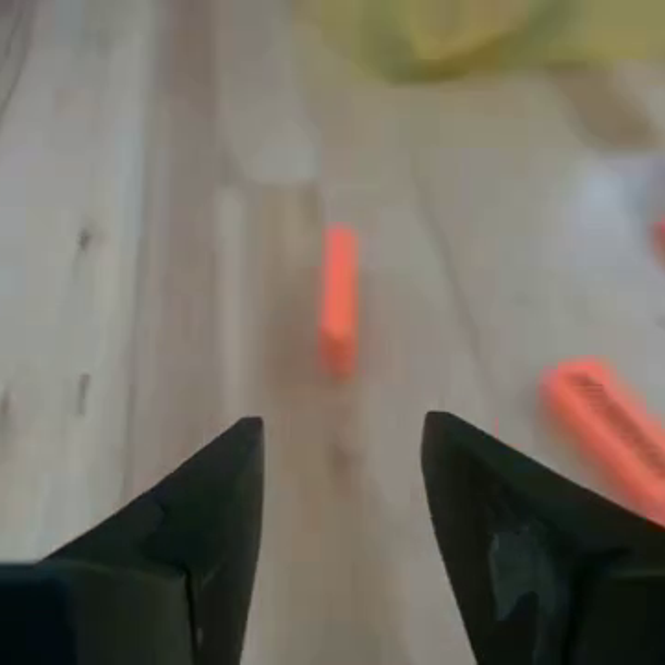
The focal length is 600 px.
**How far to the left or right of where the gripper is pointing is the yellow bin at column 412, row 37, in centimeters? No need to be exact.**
5cm right to line up with the yellow bin at column 412, row 37.

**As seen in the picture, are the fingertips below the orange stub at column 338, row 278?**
Yep.

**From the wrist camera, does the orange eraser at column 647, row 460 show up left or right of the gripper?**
I'd say right.

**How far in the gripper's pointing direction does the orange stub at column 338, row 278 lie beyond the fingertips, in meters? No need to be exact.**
0.12m more.

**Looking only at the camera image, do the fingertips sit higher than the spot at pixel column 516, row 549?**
Yep.

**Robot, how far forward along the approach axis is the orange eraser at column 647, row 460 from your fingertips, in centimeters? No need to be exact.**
6cm from the fingertips.

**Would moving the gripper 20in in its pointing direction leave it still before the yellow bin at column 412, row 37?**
Nope.

